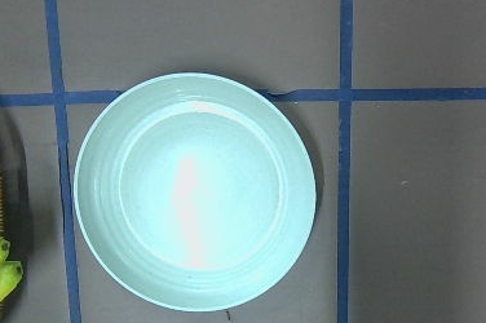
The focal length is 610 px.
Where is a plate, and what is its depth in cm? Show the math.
Pixel: (194, 198)
Edge pixels: (74, 191), (314, 191)
Apparent size = 314 - 74 = 240 px
Real size ≈ 19.7 cm
Depth = focal length · real size / apparent size = 610 · 19.7 / 240 = 50.1 cm
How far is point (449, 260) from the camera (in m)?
0.526
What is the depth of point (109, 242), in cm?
51.1
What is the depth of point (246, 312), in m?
0.538
